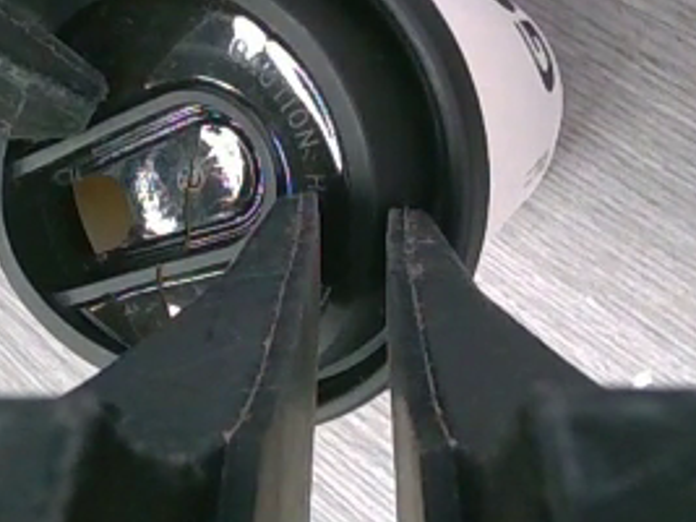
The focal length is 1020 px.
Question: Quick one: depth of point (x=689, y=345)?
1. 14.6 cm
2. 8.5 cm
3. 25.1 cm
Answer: 3

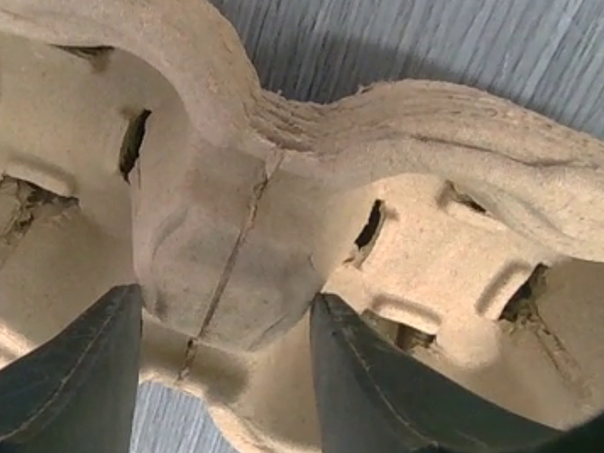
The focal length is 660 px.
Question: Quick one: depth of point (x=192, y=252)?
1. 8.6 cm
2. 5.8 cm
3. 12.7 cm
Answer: 3

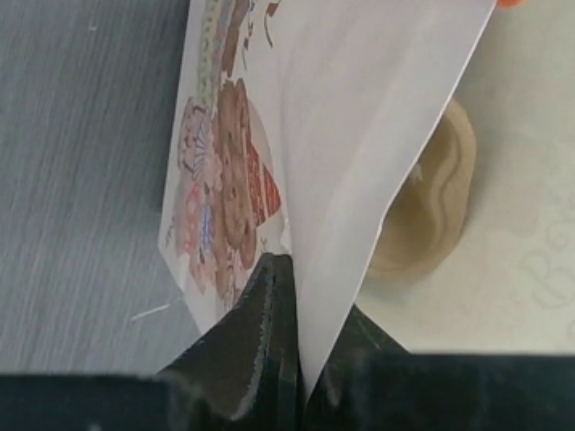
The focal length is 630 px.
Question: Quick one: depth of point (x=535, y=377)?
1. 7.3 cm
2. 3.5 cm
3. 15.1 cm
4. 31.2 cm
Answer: 2

